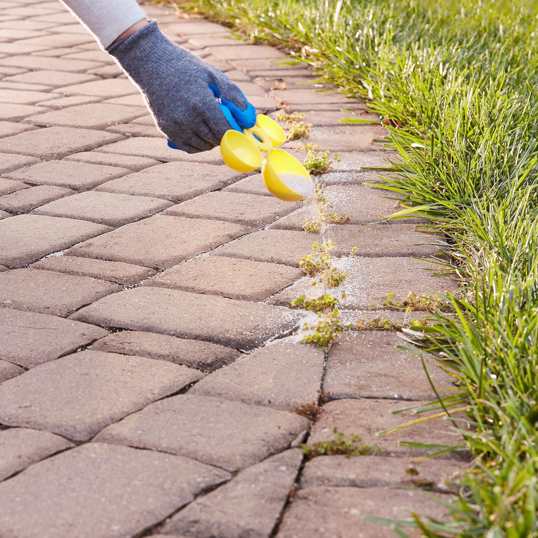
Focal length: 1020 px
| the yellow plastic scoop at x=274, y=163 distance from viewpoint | 114.5 centimetres |
